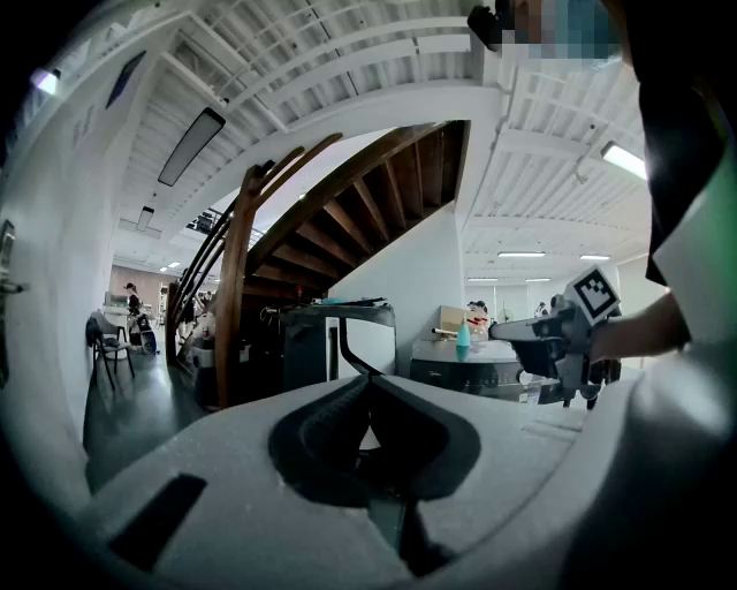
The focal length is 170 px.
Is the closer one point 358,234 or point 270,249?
point 270,249

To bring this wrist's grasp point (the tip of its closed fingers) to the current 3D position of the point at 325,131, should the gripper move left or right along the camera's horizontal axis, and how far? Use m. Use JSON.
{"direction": "left", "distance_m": 0.338}

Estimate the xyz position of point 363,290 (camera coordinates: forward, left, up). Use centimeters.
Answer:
(225.5, 7.2, 0.1)

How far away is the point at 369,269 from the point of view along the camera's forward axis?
2.268 metres

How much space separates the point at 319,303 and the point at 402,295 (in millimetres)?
1210

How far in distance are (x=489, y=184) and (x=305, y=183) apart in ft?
7.330

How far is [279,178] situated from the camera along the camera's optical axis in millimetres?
1169

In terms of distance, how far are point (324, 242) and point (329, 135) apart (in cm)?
91.7

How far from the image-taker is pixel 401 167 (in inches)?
51.20

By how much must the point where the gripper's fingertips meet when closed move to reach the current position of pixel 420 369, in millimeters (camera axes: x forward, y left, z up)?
(584, -215, -283)

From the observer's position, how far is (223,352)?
3.661 ft

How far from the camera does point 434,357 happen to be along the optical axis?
2.356ft

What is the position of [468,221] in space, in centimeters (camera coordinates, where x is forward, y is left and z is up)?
(241.1, -155.3, 108.5)

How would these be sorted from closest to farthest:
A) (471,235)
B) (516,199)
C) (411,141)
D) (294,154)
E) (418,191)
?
(411,141) < (294,154) < (418,191) < (516,199) < (471,235)

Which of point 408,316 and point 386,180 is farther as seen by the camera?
point 408,316

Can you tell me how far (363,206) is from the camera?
4.724ft

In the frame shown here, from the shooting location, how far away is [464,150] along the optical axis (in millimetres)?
1200

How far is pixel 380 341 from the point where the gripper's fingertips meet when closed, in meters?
0.854

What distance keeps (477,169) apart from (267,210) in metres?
2.249

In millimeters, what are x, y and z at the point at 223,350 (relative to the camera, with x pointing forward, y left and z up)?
(1116, 1156, -479)

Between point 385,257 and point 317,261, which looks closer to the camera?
point 317,261

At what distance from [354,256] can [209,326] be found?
1833 millimetres

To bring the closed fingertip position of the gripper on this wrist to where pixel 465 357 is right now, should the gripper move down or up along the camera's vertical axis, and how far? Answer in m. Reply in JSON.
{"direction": "down", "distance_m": 0.247}

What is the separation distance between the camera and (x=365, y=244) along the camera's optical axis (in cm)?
206.0

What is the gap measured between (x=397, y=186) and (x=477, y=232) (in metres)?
2.483

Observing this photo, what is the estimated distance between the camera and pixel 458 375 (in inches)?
25.00

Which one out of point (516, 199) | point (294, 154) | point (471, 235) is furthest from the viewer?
point (471, 235)
